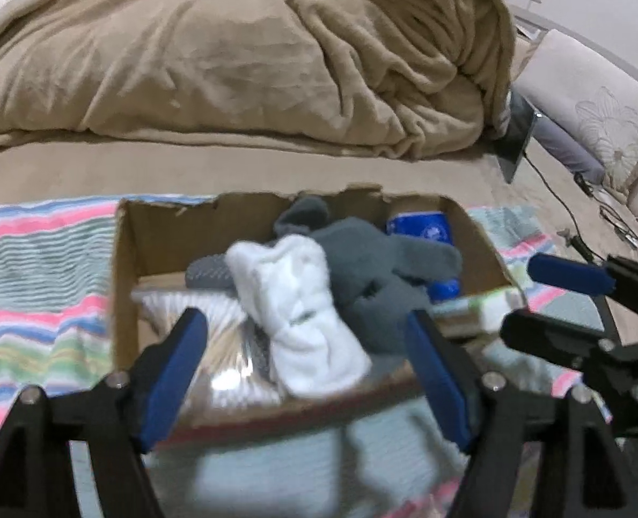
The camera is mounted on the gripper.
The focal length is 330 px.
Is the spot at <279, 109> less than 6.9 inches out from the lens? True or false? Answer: False.
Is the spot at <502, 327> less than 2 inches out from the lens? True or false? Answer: False.
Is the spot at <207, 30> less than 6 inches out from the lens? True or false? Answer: False.
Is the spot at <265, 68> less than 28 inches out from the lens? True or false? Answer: True.
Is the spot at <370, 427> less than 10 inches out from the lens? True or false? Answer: True.
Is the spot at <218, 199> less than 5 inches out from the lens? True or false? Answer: False.
